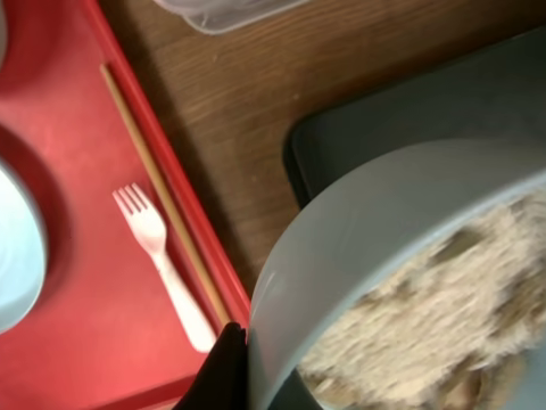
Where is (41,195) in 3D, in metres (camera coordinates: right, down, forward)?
(-0.175, -0.007, 0.266)

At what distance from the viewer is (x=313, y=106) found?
0.25 meters

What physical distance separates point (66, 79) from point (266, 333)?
24.1 centimetres

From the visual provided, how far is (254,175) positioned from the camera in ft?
0.89

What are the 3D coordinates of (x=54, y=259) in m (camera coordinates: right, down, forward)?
(-0.177, 0.044, 0.285)

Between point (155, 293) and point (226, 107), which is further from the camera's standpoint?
point (155, 293)

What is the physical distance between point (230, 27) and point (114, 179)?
0.437ft

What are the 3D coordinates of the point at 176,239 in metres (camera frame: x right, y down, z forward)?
(-0.074, 0.027, 0.280)

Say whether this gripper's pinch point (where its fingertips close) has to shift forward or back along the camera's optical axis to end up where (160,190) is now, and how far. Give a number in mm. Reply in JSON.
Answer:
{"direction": "forward", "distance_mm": 168}

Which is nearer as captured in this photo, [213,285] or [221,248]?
[221,248]

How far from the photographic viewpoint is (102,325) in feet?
1.01

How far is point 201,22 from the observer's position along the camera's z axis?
0.23 metres

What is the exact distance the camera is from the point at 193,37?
9.27 inches

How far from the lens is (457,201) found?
65 millimetres

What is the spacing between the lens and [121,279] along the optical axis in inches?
11.56

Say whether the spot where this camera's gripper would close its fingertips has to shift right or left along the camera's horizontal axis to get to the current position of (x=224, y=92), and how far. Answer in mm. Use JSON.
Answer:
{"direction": "left", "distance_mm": 26}

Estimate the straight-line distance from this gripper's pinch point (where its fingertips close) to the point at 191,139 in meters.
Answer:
0.19

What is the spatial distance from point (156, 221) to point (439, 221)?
0.24 metres

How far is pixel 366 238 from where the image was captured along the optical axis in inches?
2.80

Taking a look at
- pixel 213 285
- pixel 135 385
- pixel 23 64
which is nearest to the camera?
pixel 23 64

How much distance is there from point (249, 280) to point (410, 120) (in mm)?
170

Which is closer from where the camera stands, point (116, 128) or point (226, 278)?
point (116, 128)

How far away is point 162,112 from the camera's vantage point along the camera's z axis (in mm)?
251

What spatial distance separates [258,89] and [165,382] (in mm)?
270

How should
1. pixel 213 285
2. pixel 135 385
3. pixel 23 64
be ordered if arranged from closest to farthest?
pixel 23 64, pixel 213 285, pixel 135 385

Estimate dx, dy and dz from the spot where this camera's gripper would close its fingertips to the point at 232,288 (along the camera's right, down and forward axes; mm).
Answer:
(-26, 32, 200)

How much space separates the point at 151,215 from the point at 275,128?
4.37 inches
